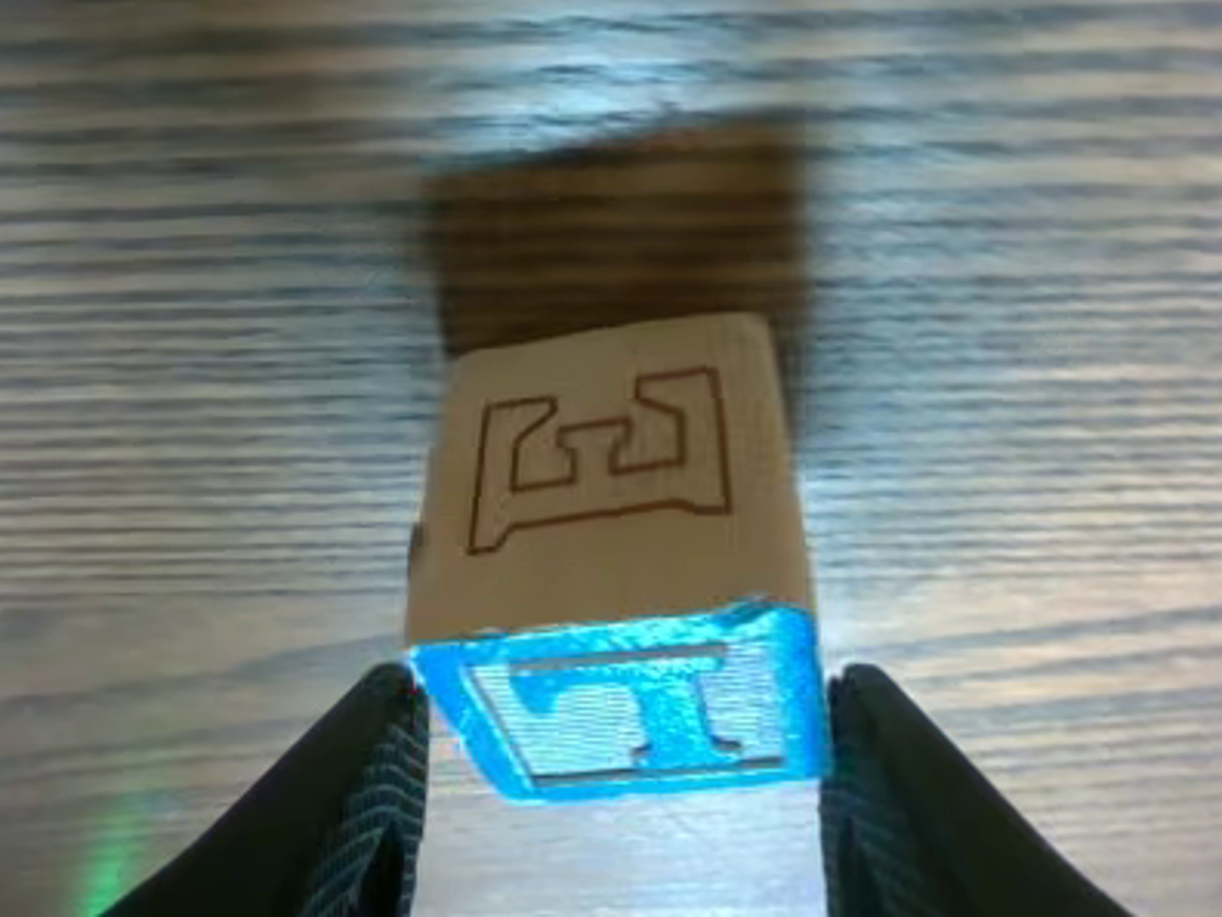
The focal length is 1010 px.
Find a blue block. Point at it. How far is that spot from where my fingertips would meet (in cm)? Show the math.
Where the fingertips would meet: at (603, 719), depth ≈ 9.5 cm
Blue block: at (665, 702), depth ≈ 8.0 cm
Ahead = object depth - fingertip depth = 8.0 - 9.5 = -1.5 cm
Right of the fingertips ≈ 0.5 cm
Down from the fingertips ≈ -0.7 cm
Straight-line distance = √(ahead² + right² + down²) = √((-1.5)² + 0.5² + (-0.7)²) = 1.7 cm
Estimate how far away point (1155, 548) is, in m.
0.113
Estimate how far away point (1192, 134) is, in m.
0.076
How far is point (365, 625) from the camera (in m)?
0.127
